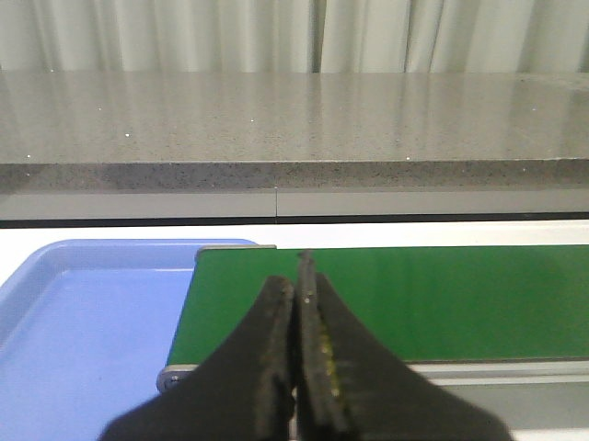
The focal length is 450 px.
How far apart are the point at (154, 333) and the point at (23, 320) in real space, point to point? Roughly is fine. approximately 0.13 m
Find the depth of the point at (69, 217). Roughly is fine. approximately 0.62 m
The point at (316, 136) is how far from the camera? Roughly is fine. approximately 0.68 m
please estimate depth for the point at (421, 290)
Roughly is fine. approximately 0.39 m
The point at (444, 225) — depth? Roughly is fine. approximately 0.62 m
